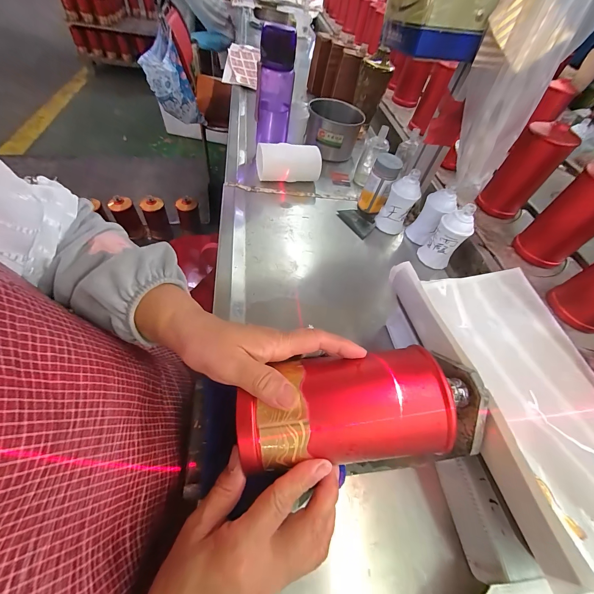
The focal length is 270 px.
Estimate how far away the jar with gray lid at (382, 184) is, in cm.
55.1
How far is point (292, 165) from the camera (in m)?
0.56
